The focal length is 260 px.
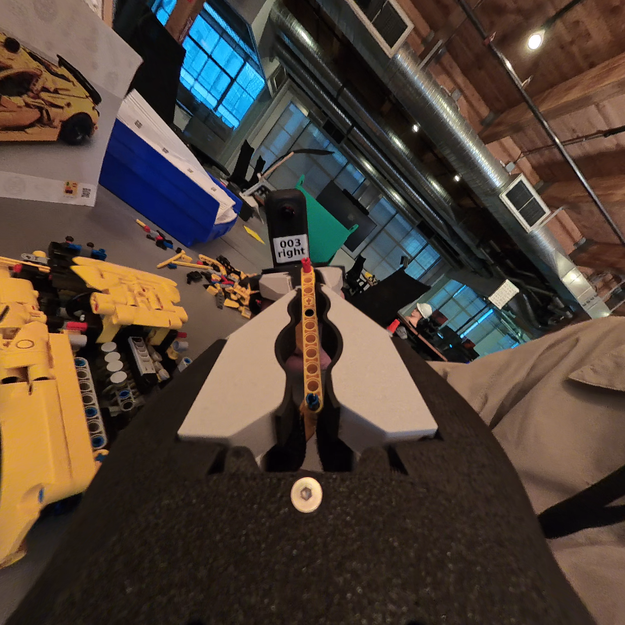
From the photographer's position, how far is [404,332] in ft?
12.00

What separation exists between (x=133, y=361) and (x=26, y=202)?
26.2 centimetres

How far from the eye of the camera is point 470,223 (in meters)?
5.00

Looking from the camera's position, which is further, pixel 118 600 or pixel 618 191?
pixel 618 191

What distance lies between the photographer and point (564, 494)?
0.862 feet

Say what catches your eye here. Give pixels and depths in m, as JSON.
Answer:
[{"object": "beige sleeve", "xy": [541, 406], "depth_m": 0.322}, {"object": "half-built yellow car model", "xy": [34, 389], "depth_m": 0.116}, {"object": "red pin", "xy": [306, 264], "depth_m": 0.135}, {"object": "blue bin", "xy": [159, 189], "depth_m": 0.424}]

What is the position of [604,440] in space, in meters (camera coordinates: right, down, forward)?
(0.299, 0.131, 0.269)

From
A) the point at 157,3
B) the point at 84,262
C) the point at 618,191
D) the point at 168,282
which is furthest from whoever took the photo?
the point at 157,3

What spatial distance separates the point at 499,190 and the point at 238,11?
4776 mm

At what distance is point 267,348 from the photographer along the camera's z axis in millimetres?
91

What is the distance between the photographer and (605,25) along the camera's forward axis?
6.755 ft

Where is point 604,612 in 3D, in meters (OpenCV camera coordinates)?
(0.217, 0.223, 0.195)

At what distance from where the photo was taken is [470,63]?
122.98 inches

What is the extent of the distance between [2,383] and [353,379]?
0.521 feet

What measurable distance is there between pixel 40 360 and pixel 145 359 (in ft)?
0.16

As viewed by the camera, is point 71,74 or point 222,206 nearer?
point 71,74

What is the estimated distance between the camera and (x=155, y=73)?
3.672 feet

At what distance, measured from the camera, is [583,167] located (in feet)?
10.22
